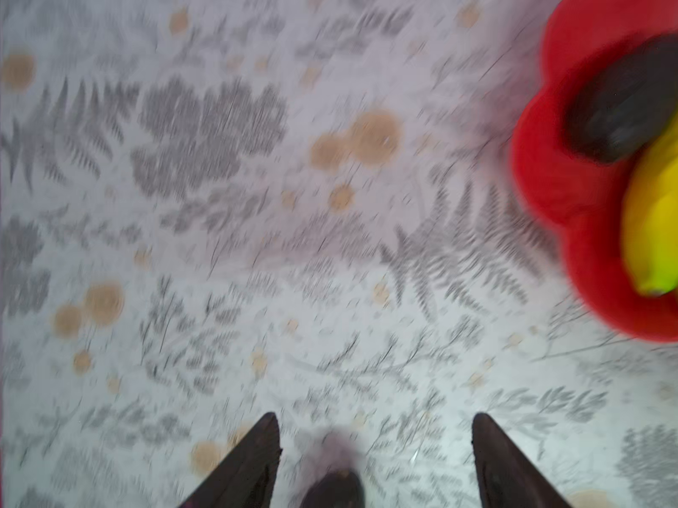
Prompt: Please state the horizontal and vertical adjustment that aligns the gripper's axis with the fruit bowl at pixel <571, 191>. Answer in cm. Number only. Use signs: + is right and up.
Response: (13.4, 4.0)

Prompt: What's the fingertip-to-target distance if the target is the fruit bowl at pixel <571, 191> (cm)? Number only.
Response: 19.3

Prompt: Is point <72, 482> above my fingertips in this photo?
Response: no

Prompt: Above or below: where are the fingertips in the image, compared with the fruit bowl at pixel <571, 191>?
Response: below

